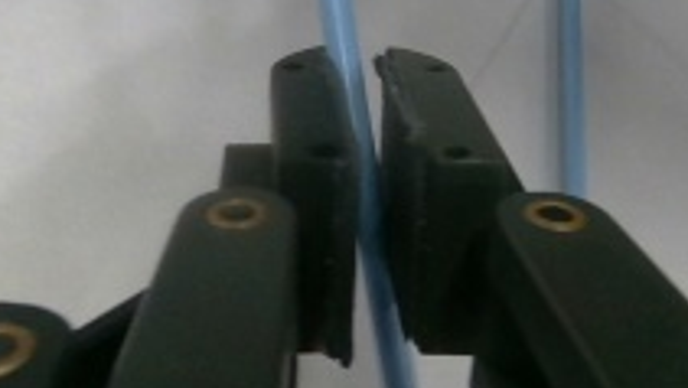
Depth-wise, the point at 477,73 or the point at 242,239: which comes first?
The point at 242,239.

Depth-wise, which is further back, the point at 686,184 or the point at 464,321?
The point at 686,184.

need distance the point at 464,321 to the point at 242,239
3.2 cm.

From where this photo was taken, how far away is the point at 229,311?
6.4 cm.

